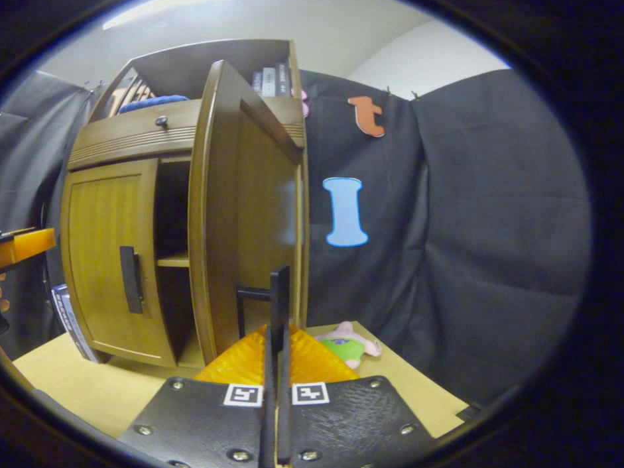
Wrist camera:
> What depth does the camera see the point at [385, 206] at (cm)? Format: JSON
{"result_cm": 87.9}
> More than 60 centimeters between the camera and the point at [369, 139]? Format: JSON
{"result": true}
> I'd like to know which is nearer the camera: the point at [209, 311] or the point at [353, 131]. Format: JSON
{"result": "point at [209, 311]"}
